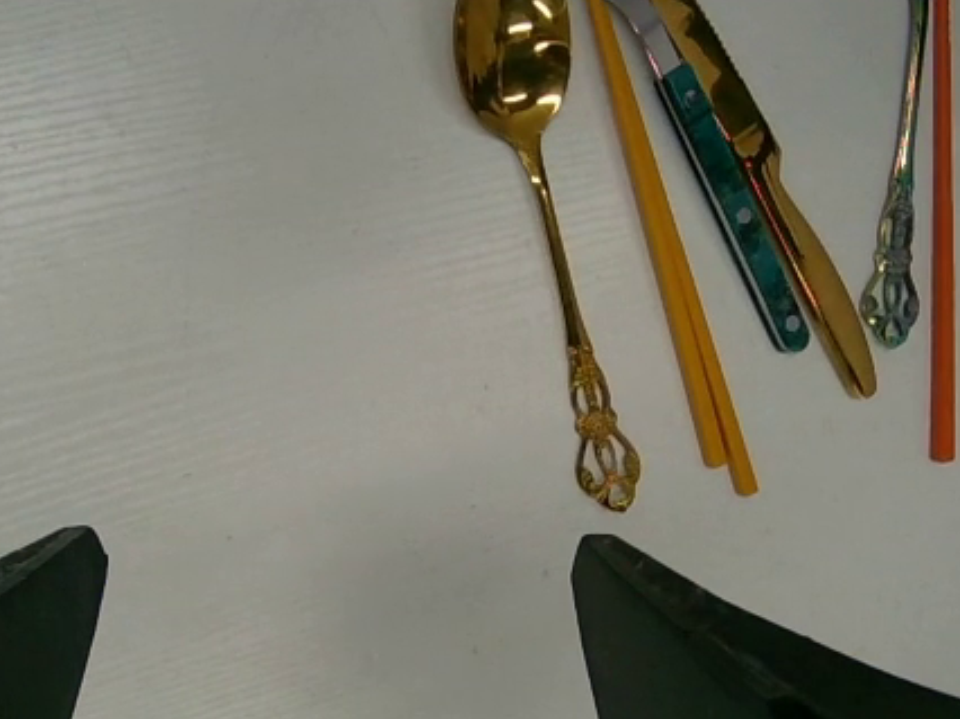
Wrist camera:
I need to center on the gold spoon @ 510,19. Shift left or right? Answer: right
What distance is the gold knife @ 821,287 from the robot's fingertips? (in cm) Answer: around 26.8 centimeters
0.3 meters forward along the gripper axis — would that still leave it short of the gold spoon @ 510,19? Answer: no
